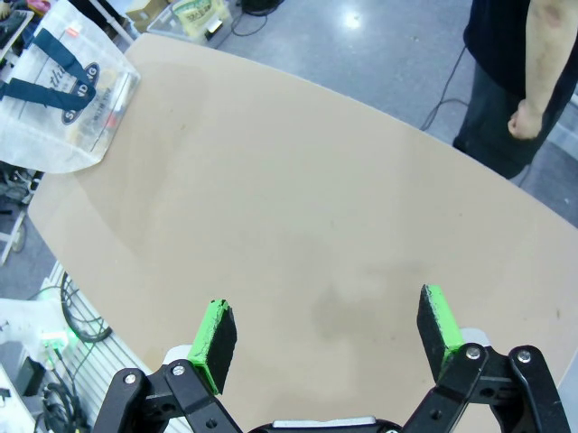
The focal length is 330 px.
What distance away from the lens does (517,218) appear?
42.6 cm

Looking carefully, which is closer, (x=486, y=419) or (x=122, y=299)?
(x=486, y=419)

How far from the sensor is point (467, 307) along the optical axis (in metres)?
0.417

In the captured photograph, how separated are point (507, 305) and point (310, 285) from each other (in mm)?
305

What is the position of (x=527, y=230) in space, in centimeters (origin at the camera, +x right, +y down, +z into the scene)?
(38.1, 0.6, 41.7)

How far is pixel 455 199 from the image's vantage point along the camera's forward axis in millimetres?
462

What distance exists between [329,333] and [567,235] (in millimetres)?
423

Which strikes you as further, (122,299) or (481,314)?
(122,299)

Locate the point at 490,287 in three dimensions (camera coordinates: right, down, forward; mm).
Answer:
(304, 90, 414)

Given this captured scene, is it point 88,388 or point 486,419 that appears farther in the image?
point 88,388

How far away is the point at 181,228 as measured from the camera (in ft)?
1.877

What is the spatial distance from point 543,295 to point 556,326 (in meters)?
0.057

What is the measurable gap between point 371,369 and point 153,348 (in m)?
0.370

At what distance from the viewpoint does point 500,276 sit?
41.3 cm

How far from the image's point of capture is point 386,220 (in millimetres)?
483

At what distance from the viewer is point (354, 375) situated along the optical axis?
0.436 m

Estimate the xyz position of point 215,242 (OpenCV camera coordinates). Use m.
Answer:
(-0.116, 0.026, 0.547)

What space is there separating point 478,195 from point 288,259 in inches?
12.50

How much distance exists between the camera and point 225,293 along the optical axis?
518 mm

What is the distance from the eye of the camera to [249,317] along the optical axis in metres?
0.501

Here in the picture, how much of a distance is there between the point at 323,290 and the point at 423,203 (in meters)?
0.203
